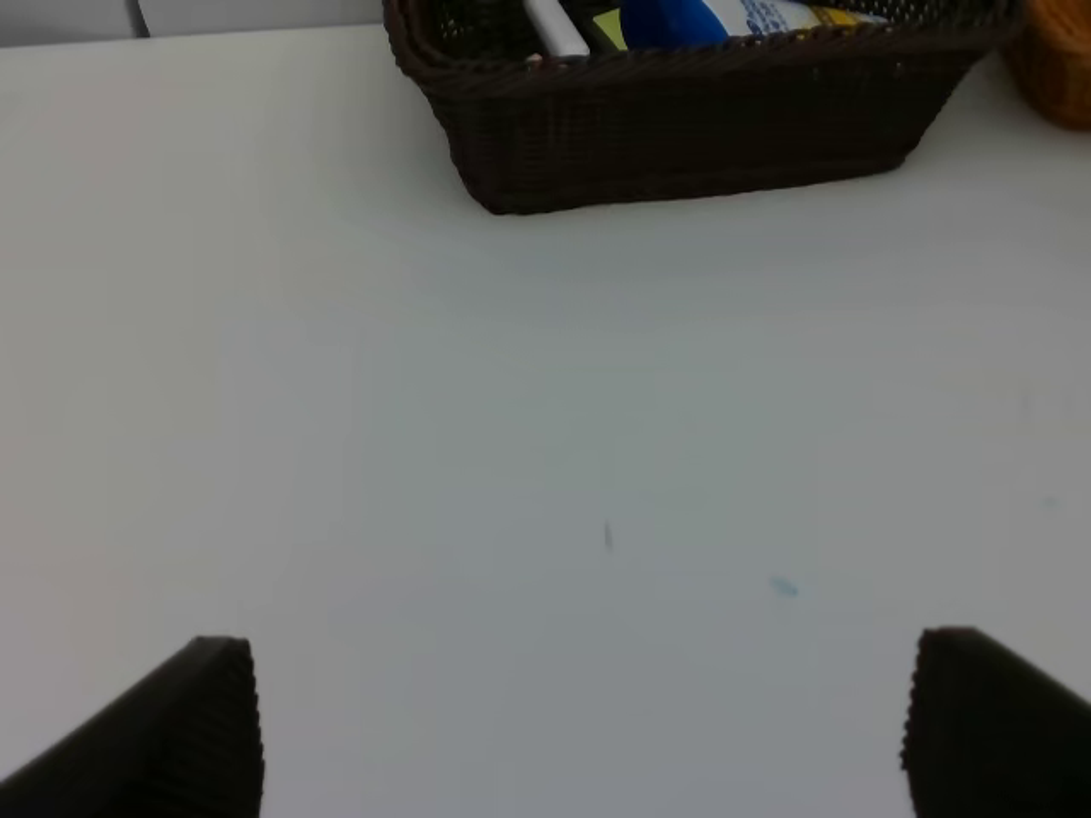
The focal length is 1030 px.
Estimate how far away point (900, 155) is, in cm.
55.4
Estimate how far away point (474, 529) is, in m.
0.436
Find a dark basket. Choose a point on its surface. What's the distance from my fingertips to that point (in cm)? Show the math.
Where the fingertips would meet: at (583, 668), depth ≈ 12.4 cm
Dark basket: at (824, 103), depth ≈ 50.7 cm
Ahead = object depth − fingertip depth = 50.7 − 12.4 = 38.3 cm
Right of the fingertips ≈ 12.8 cm
Down from the fingertips ≈ -18.3 cm
Total distance = √(ahead² + right² + down²) = √(38.3² + 12.8² + (-18.3)²) = 44.3 cm
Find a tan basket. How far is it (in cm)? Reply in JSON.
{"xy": [1050, 51], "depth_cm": 54.2}
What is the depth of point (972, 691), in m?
0.105
